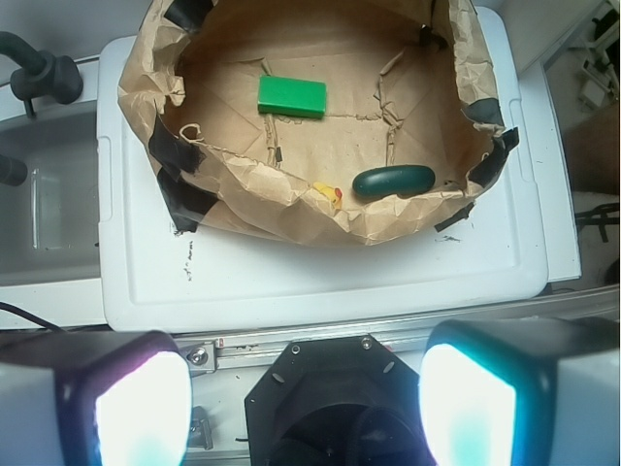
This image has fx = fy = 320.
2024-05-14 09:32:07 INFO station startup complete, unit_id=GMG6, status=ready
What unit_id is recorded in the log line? The unit_id in the log line is GMG6.
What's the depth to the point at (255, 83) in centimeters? Maybe 30.9 centimeters.
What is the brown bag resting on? The brown bag is resting on a white plastic lid or tray.
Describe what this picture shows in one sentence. Seen from above a gripper, an open brown bag patched with black tape holds a bright green block, a dark green rounded object and a small yellow item, next to a grey sink.
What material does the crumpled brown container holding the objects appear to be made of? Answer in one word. Paper
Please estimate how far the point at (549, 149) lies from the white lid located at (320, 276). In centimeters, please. Looks like 27.4 centimeters.
